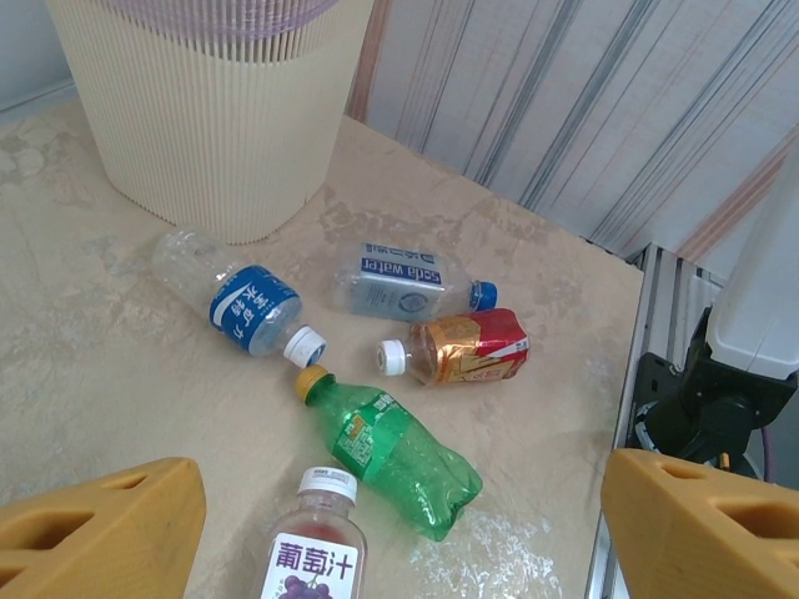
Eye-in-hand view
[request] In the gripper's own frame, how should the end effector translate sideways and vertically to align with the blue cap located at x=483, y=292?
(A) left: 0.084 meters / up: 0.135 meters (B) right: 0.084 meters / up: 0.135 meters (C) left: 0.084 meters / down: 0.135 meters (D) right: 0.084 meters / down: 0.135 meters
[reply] D
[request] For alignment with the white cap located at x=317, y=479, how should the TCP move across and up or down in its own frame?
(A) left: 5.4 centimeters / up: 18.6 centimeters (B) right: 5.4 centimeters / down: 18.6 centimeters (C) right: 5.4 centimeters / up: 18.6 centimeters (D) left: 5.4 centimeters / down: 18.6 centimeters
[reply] D
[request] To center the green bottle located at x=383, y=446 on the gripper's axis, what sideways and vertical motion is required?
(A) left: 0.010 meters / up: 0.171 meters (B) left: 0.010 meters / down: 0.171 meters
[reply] B
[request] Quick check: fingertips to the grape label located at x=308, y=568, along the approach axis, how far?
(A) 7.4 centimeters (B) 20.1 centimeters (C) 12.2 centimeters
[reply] C
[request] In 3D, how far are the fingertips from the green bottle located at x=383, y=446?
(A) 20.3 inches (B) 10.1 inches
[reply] B
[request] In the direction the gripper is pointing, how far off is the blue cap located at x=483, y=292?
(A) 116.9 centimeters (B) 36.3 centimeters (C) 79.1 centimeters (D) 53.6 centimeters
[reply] B
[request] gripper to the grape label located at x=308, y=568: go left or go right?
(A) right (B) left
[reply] B
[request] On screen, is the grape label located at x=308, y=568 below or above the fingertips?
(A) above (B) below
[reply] B
